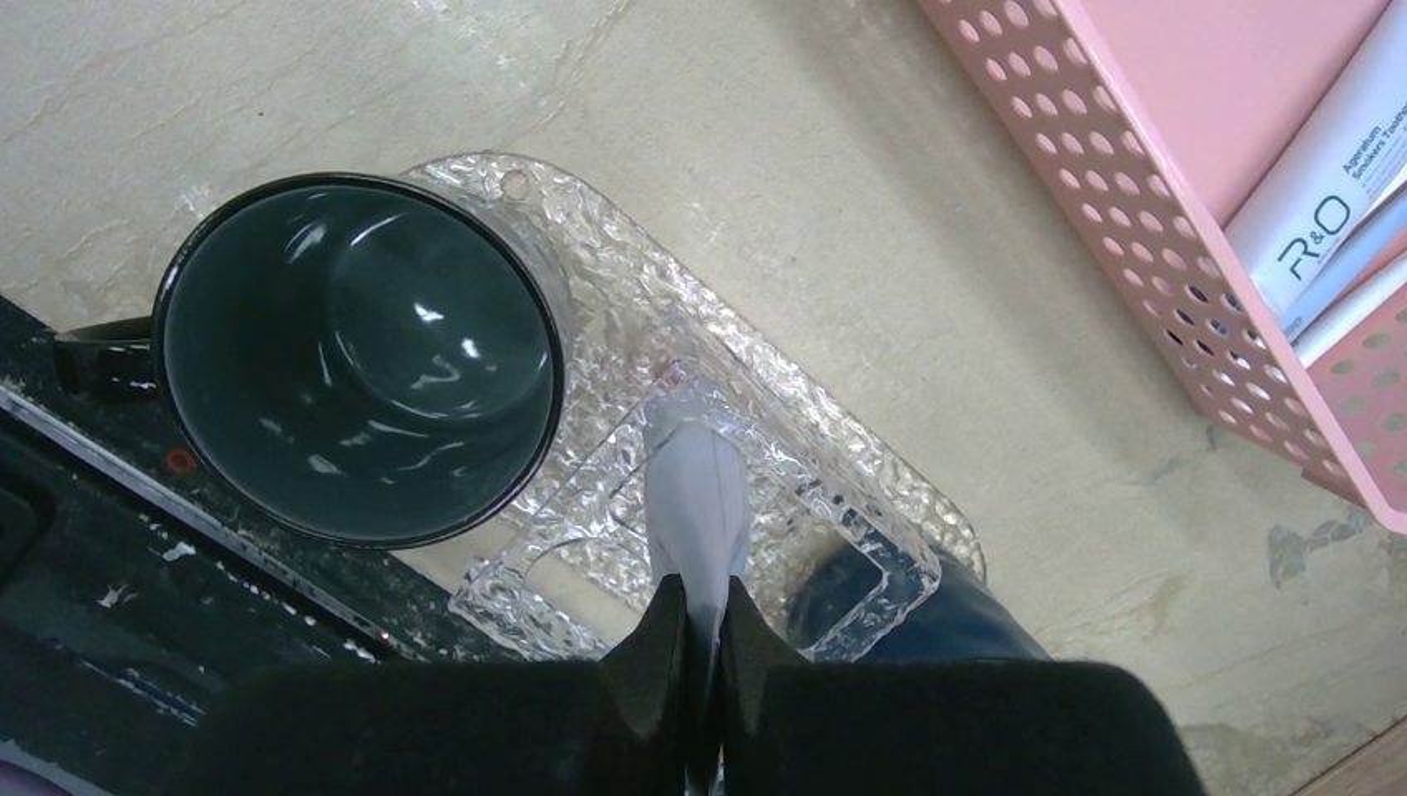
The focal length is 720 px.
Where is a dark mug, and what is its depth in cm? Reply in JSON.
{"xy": [357, 357], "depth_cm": 23.9}
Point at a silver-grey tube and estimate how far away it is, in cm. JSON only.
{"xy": [697, 498], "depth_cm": 15.3}
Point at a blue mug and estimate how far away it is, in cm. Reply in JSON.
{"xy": [929, 622], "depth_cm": 22.8}
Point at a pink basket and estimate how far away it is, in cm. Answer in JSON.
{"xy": [1145, 232], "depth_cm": 22.1}
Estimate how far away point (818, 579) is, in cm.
29.2
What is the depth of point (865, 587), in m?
0.206
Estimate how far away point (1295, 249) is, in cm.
24.6
